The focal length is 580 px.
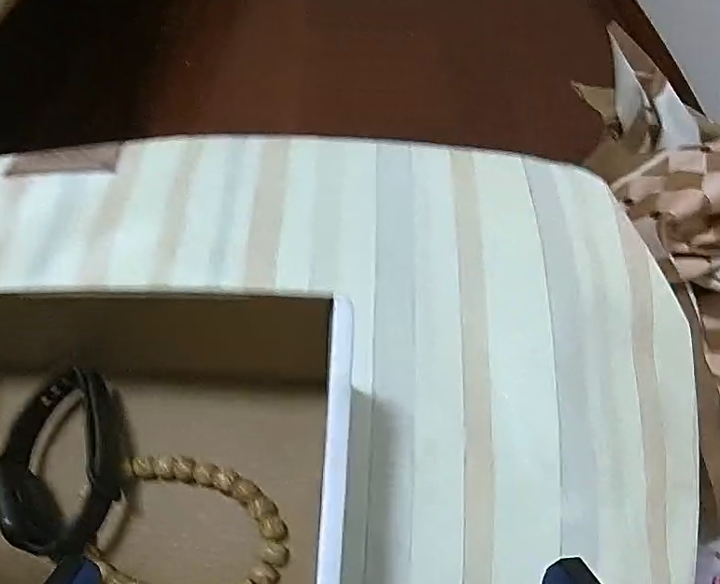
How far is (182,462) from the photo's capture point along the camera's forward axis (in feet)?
0.668

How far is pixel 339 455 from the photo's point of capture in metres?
0.147

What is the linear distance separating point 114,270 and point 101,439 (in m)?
0.094

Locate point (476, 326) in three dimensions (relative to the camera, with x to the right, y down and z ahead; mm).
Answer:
(50, 14, 245)

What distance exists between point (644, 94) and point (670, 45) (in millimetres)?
519

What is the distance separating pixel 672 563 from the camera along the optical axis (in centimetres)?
20.1

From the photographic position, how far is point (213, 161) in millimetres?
290

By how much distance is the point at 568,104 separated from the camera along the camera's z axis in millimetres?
1012

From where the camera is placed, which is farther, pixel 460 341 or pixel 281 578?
pixel 460 341

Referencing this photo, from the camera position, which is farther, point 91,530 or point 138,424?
point 138,424

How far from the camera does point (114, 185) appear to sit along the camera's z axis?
11.11 inches

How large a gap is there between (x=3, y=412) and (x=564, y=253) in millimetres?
269

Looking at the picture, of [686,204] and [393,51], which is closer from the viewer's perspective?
[686,204]

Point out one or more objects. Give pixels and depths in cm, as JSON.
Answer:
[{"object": "cardboard box", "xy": [340, 480], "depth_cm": 14.4}, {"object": "black watch", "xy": [46, 462], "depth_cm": 20.7}]

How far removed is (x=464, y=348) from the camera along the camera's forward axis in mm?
240

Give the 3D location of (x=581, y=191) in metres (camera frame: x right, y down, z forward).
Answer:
(0.116, -0.056, 0.285)

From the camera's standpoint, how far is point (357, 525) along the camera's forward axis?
20.3 cm

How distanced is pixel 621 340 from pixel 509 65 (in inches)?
37.72
